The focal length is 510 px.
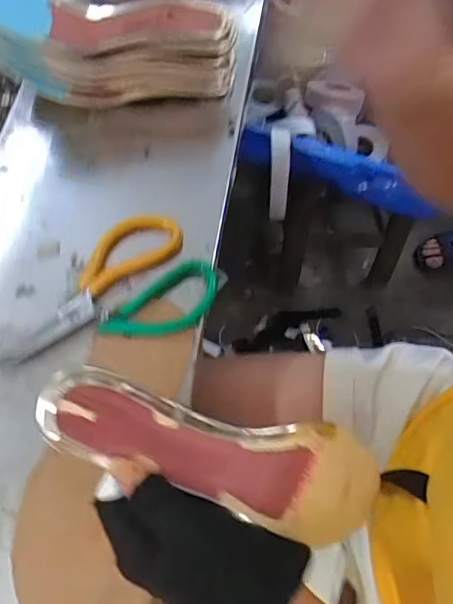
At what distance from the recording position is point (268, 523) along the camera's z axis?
0.958 feet

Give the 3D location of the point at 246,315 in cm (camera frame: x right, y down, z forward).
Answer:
(5.0, 3.4, 126.3)

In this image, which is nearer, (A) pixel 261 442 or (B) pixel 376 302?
(A) pixel 261 442

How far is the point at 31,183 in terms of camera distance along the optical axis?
48.0 cm

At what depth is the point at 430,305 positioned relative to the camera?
122.1 cm

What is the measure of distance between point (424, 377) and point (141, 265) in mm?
289

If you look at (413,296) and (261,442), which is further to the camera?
(413,296)

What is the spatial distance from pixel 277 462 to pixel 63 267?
265 millimetres

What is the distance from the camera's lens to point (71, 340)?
1.347ft

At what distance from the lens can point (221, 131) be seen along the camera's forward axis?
0.571m

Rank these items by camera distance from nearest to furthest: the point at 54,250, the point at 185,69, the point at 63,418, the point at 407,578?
the point at 63,418 → the point at 407,578 → the point at 54,250 → the point at 185,69

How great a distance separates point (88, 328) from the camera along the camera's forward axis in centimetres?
41.6

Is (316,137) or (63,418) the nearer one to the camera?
(63,418)

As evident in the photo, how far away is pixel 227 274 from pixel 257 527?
0.943m

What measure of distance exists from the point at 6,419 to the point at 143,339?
0.121 meters

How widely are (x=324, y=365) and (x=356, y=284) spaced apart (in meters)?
0.767

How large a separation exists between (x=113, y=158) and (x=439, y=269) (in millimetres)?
933

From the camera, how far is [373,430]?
1.549ft

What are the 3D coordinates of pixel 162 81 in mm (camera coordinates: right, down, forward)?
(-63, -216, 520)

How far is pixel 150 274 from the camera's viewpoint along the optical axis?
0.447 m

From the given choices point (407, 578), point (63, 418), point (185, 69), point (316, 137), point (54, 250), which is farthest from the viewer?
point (316, 137)

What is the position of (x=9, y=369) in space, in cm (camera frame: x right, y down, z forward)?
(-17.2, 5.4, 40.2)

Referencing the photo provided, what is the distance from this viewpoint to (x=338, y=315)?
120.7 cm
